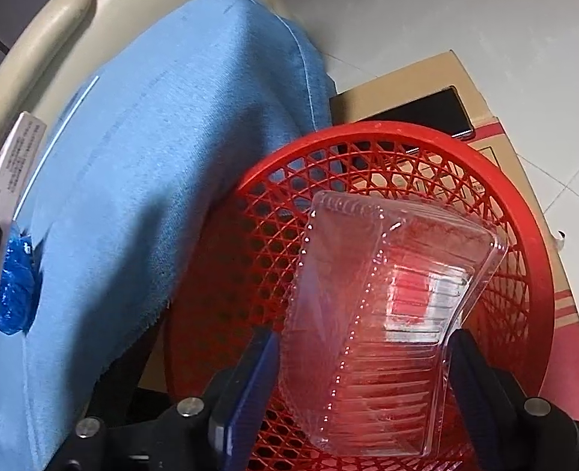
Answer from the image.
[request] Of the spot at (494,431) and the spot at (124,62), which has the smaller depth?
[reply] the spot at (494,431)
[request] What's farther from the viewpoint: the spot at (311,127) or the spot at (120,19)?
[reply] the spot at (120,19)
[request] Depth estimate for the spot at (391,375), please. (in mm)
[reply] 117 mm
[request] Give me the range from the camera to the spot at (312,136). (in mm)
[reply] 249 mm
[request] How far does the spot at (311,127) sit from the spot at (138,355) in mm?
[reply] 247 mm
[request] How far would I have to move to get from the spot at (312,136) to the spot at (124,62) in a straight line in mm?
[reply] 565 mm
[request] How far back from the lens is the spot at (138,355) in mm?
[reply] 214 mm
